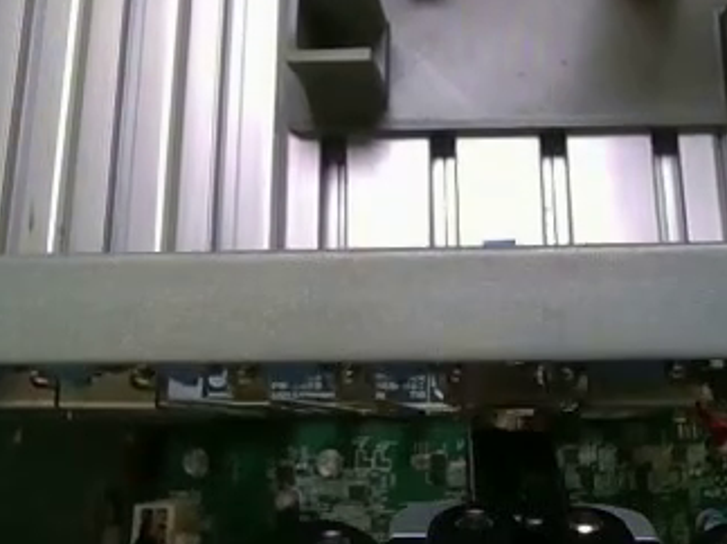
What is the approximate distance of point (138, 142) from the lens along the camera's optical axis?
33.1cm

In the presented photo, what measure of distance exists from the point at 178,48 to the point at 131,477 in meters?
0.16

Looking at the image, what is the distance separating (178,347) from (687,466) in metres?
0.18

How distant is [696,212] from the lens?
0.30 m

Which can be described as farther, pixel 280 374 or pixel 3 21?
pixel 3 21

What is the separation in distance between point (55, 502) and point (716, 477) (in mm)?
184

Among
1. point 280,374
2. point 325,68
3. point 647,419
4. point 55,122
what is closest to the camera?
point 280,374

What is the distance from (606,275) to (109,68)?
0.26 m

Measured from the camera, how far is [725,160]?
0.30 m

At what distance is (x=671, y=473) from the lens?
0.863 ft

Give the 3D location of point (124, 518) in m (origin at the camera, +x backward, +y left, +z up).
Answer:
(-0.279, 0.071, -0.073)

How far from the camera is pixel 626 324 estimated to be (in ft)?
0.41

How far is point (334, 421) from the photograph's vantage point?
0.28 meters

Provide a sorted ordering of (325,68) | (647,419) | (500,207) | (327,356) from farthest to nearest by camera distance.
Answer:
1. (500,207)
2. (325,68)
3. (647,419)
4. (327,356)

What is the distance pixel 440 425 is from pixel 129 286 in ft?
0.52

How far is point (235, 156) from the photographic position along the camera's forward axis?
0.33 meters

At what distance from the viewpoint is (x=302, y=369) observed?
167 mm

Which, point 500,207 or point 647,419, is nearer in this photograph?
point 647,419

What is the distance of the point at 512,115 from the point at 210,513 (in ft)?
0.54

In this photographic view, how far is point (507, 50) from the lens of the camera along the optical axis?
0.31 meters

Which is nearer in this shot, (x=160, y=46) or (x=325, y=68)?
(x=325, y=68)

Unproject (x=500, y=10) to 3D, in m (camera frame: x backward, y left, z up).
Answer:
(-0.317, -0.051, 0.097)

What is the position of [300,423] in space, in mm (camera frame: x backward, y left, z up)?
(-285, 19, -47)
